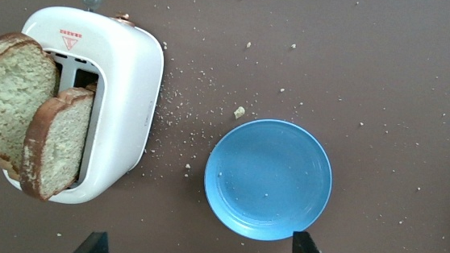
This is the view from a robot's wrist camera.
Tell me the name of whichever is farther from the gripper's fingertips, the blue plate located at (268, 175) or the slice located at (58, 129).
The blue plate.

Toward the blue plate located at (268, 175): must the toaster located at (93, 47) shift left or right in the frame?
Right.

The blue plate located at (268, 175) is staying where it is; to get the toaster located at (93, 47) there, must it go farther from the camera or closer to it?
Farther.

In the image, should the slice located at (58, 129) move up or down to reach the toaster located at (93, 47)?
Up.

